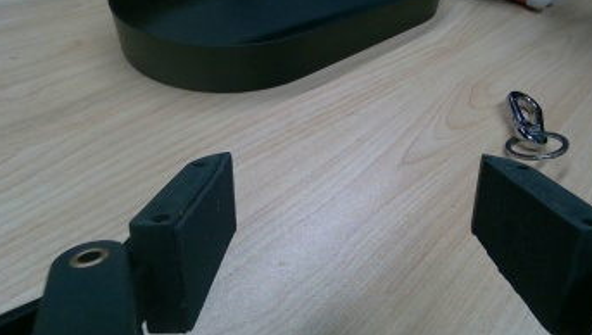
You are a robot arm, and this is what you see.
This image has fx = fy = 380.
Which of these is closer to the viewer: point 223,228 or point 71,7?
(1) point 71,7 (2) point 223,228
2
Tell me the distance from the camera to the clip @ 530,123.
(1) 0.14 metres (2) 0.21 metres
2
depth of the tray @ 273,80
(1) 0.23 metres (2) 0.49 metres
1
i need the depth for point 411,325
(1) 0.13 metres (2) 0.08 metres (3) 0.21 metres (4) 0.05 metres
1
Q: distance between point 549,45 and the clip @ 530,123?
(1) 0.14 metres (2) 0.04 metres (3) 0.08 metres (4) 0.24 metres
1
Guess how far point 573,14 is from the lens.
(1) 0.60 metres (2) 0.34 metres
2
How far into the scene is point 523,18, counting from the camera?
(1) 0.33 metres (2) 0.15 metres
1
Which is further off, point 549,45 or point 465,4?
(1) point 549,45 (2) point 465,4
2
